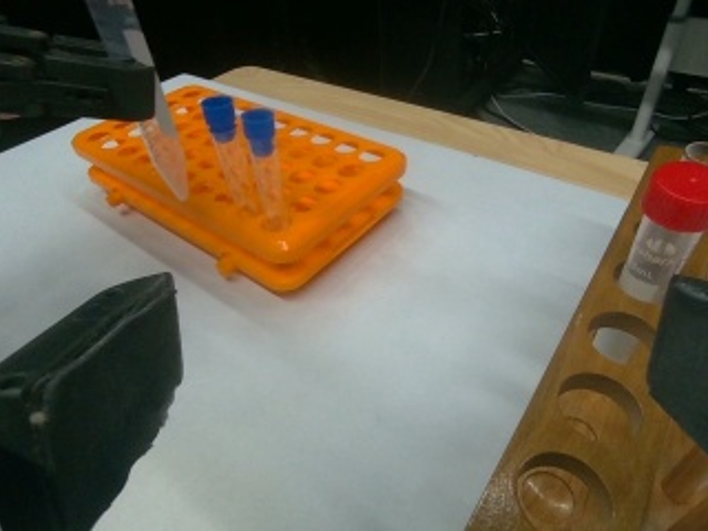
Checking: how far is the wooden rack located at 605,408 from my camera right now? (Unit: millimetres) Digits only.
141
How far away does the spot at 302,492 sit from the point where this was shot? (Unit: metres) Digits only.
0.21
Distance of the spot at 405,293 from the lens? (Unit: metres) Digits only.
0.29
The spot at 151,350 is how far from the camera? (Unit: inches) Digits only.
3
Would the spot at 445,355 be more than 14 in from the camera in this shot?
Nope.
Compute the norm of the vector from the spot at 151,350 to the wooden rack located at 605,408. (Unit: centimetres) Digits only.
13
